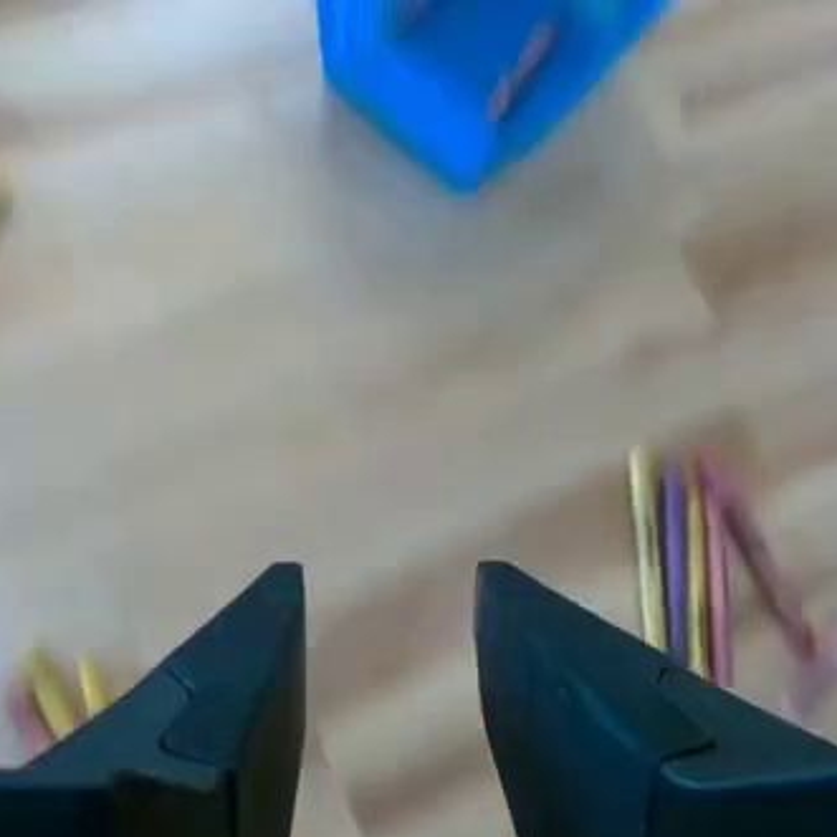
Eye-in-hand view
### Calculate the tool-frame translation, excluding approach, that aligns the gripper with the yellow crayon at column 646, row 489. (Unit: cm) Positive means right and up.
(12.9, -7.6)

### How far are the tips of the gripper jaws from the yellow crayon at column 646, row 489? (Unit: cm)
27.5

